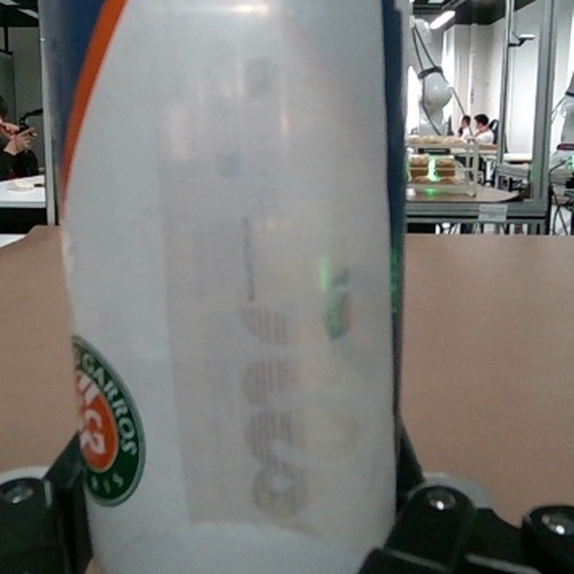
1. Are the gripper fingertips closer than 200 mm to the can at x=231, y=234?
Yes.
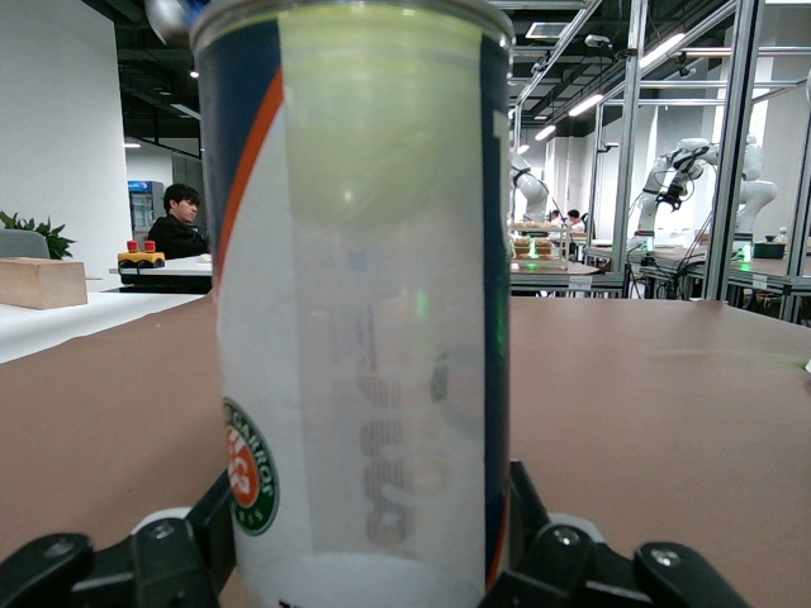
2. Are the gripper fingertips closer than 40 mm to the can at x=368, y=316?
No.
